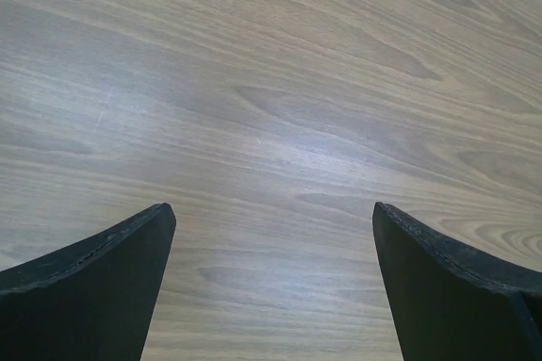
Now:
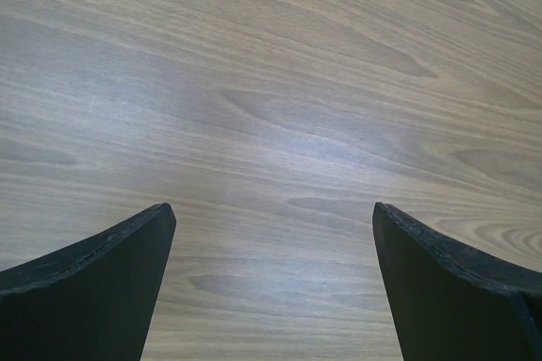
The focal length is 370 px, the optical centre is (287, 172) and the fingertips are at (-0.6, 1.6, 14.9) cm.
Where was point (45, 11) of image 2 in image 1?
[66, 4]
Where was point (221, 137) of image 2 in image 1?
[233, 131]
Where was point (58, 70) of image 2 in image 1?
[78, 61]
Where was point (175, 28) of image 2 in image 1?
[192, 24]
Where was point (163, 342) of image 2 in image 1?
[171, 332]
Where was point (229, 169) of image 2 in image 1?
[240, 163]
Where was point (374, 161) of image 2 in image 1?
[380, 159]
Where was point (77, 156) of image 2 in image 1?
[94, 146]
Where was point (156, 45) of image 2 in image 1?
[172, 40]
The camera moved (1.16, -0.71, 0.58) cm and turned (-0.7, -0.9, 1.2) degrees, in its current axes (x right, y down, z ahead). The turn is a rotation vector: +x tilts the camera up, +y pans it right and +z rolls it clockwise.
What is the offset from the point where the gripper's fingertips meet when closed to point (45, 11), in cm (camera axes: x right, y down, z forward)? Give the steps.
Same point in image 1: (66, 4)
Lens distortion: small
With the camera's turn undone = (66, 4) rotated by (0.7, 0.9, -1.2) degrees = (69, 5)
Parallax in x = 69 - 45 = 24 px
Pixels from centre = 69 - 287 = -218 px
Depth = (focal length * move right - pixels from centre * move ahead) / parallax = (370 * 1.16 - (-218) * 0.58) / 24 = (429.2 - (-126.44)) / 24 = 555.64 / 24 = 23.2 cm
Right of the camera ≈ -15.4 cm
Down from the camera ≈ -10.2 cm
Offset = (right, down, depth) - fingertips = (-15.4, -10.2, 23.2) - (-0.6, 1.6, 14.9) = (-14.8, -11.8, 8.3) cm
Is that point where the fingertips would close? no
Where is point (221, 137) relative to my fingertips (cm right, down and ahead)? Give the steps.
Same point in image 1: (233, 131)
Lens distortion: small
With the camera's turn undone = (233, 131) rotated by (0.7, 0.9, -1.2) degrees = (238, 128)
Parallax in x = 238 - 221 = 17 px
Pixels from centre = 238 - 287 = -49 px
Depth = (focal length * move right - pixels from centre * move ahead) / parallax = (370 * 1.16 - (-49) * 0.58) / 17 = (429.2 - (-28.42)) / 17 = 457.62 / 17 = 26.9 cm
Right of the camera = (x - centre x) * depth / focal length = (221 - 287) * 26.9 / 370 = -4.8 cm
Down from the camera = (y - centre y) * depth / focal length = (137 - 172) * 26.9 / 370 = -2.5 cm
Offset = (right, down, depth) - fingertips = (-4.8, -2.5, 26.9) - (-0.6, 1.6, 14.9) = (-4.2, -4.1, 12.0) cm
Is that point where the fingertips would close? no
